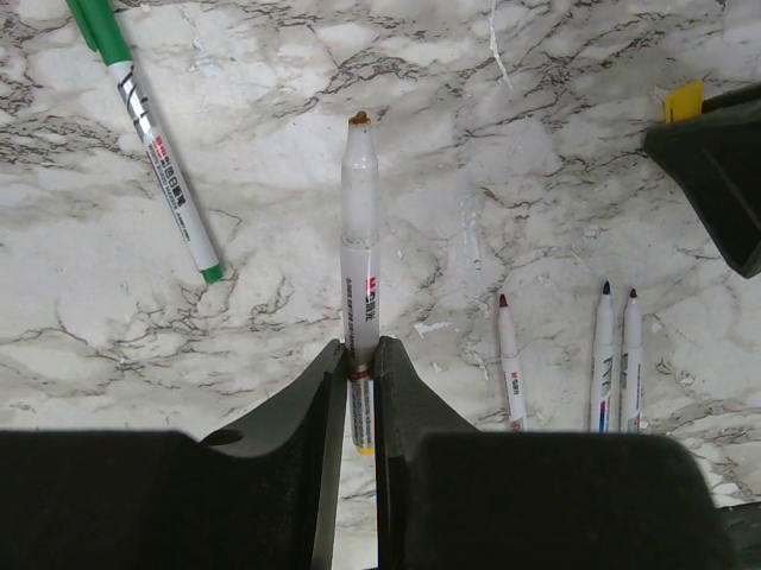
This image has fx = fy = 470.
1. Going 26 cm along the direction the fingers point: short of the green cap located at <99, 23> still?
No
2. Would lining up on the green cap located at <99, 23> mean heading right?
No
